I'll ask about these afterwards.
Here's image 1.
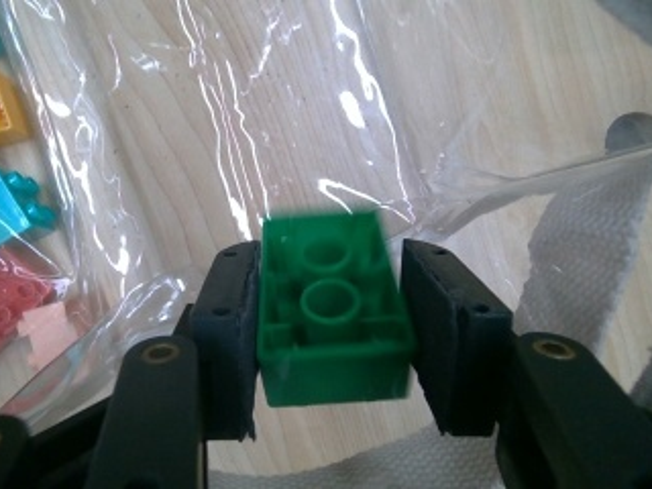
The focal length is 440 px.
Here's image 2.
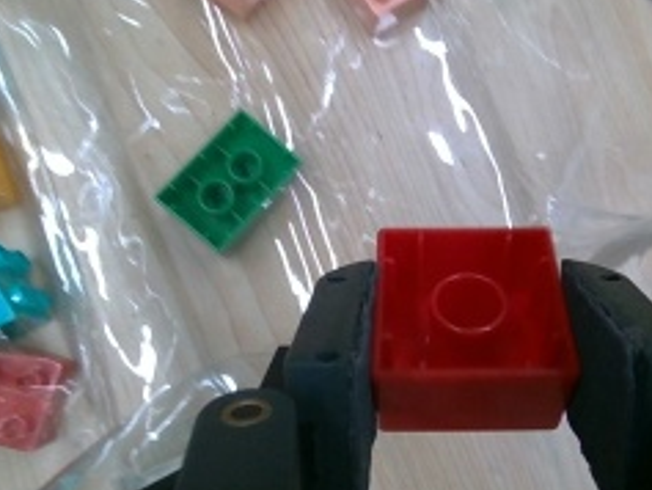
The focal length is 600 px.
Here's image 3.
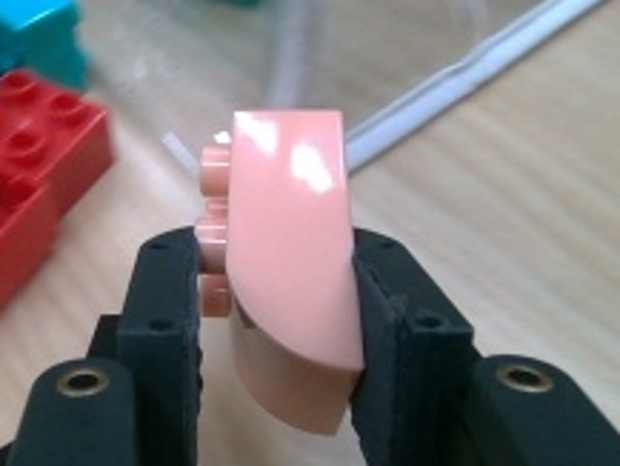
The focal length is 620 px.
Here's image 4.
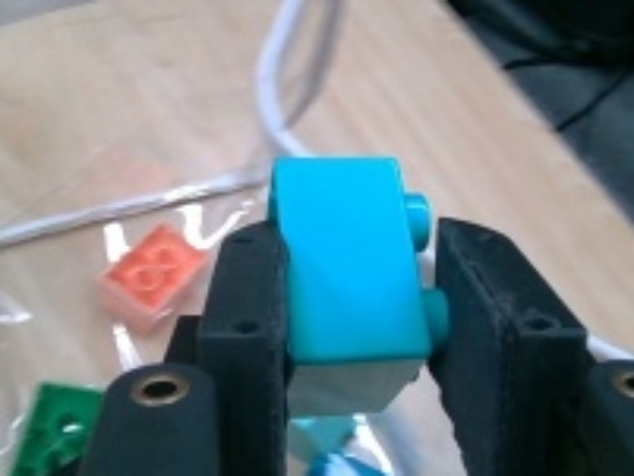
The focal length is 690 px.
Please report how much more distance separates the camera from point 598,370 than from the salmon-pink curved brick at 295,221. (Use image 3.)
52 mm
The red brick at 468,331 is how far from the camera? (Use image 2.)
89 mm
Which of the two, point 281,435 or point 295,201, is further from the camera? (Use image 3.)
Point 281,435
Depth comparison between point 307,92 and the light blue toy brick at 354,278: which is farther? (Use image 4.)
Point 307,92
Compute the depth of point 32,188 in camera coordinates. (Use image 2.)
255 mm
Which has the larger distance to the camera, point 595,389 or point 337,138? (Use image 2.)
Point 337,138
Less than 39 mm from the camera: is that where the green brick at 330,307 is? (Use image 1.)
No
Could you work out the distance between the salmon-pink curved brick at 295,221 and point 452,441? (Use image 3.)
41 mm
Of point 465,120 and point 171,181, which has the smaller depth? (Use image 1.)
Point 171,181
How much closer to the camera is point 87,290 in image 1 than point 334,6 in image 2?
44 mm
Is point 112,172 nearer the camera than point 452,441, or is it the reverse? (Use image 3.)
Point 452,441
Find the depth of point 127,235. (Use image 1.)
230 mm
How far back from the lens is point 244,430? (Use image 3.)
132 mm
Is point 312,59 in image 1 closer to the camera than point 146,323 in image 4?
Yes
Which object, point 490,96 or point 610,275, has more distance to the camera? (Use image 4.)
Point 490,96
